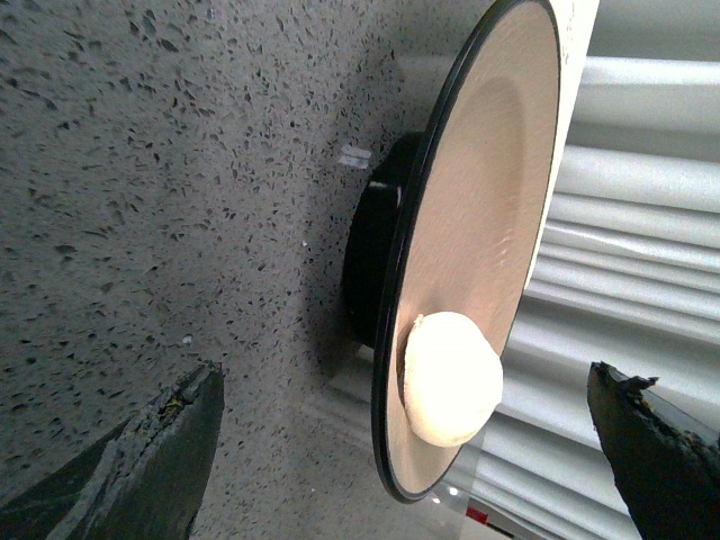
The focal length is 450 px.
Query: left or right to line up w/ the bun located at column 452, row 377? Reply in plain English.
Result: In the photo, the bun located at column 452, row 377 is found to the right of the gripper.
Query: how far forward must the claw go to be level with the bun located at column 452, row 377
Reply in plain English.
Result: The fingertips would draw even with the bun located at column 452, row 377 after a forward move of 2 in.
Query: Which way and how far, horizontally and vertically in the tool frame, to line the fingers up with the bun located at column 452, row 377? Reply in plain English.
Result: To center the bun located at column 452, row 377 on the tool axis, the gripper moves 1 in to the right and 2 in down.
